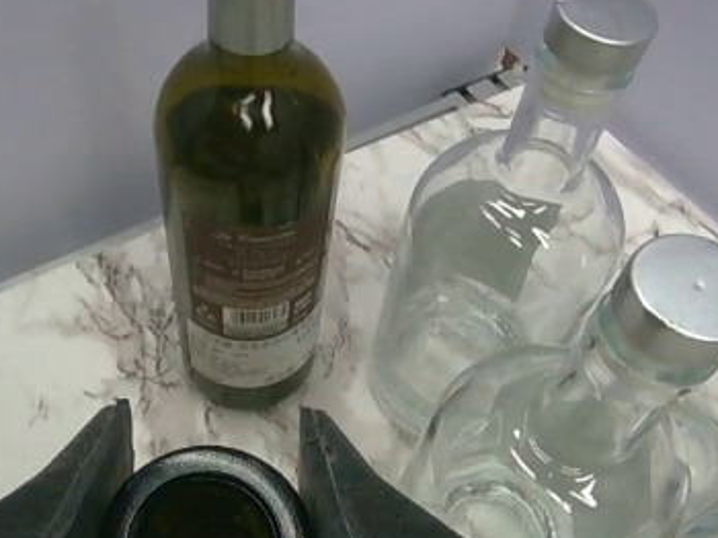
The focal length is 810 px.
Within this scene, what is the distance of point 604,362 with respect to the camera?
22.8 centimetres

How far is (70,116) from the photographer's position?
1.482ft

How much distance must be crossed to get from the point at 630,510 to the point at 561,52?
0.152 metres

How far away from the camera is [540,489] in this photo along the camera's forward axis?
10.96 inches

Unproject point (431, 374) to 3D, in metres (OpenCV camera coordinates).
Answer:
(0.034, 0.052, 0.395)

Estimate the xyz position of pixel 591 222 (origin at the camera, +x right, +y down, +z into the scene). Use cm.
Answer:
(9.2, -1.8, 33.8)

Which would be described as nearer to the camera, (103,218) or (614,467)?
(614,467)

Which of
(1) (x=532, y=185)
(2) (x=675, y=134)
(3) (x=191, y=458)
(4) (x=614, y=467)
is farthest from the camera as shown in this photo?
(2) (x=675, y=134)

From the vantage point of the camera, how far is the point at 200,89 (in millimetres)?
284

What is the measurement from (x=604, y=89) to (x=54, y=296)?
328 mm

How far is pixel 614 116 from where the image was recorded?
1.985 ft

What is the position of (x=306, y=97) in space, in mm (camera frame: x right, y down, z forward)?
(-19, -60, 288)

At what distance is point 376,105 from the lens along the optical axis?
24.40 inches

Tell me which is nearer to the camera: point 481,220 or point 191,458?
point 191,458

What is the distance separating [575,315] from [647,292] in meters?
0.149

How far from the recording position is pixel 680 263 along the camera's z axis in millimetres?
212

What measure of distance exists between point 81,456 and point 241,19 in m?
0.182

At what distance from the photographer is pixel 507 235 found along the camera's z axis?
0.339m

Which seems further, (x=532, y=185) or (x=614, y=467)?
(x=532, y=185)

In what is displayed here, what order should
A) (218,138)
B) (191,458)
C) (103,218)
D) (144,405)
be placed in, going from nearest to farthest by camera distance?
1. (191,458)
2. (218,138)
3. (144,405)
4. (103,218)

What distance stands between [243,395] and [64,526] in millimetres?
329

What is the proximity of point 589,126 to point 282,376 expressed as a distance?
0.626ft

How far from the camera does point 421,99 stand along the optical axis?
0.651 meters
